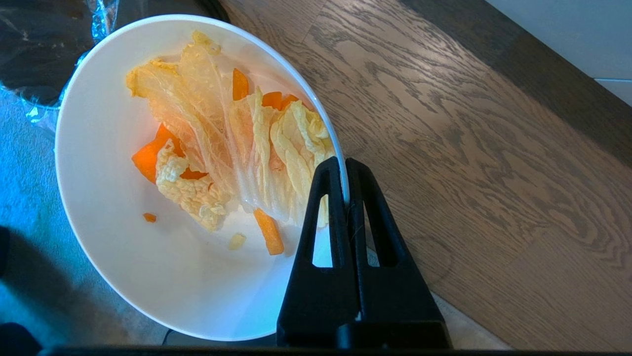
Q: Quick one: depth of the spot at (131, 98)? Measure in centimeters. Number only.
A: 13.6
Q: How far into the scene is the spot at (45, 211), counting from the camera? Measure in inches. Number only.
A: 33.5
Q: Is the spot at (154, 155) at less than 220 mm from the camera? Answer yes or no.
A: Yes
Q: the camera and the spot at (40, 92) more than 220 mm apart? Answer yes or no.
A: Yes
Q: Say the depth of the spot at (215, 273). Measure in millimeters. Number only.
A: 152
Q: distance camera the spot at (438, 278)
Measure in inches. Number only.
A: 27.9
